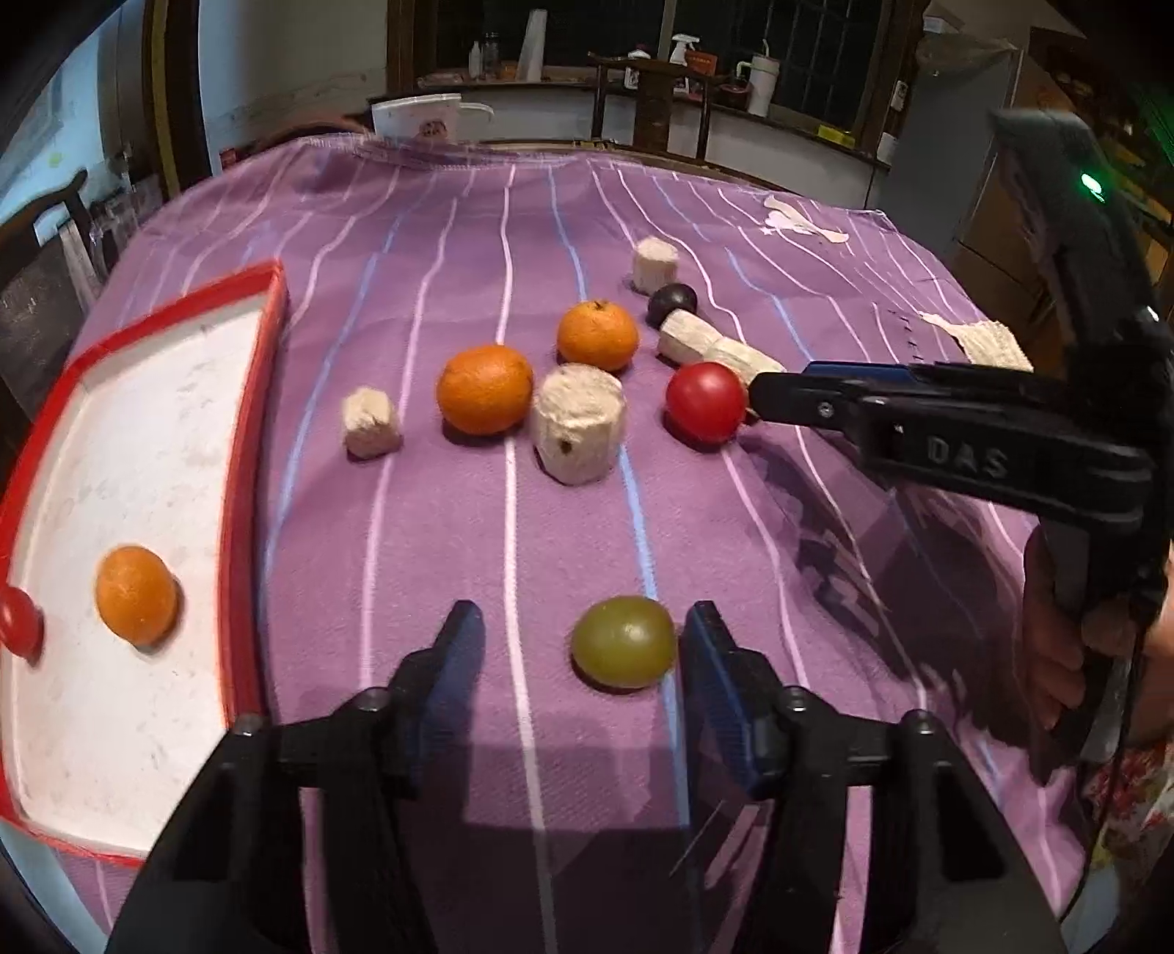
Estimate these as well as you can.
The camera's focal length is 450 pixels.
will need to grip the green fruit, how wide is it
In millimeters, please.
It measures about 28 mm.
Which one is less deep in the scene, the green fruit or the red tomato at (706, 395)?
Looks like the green fruit.
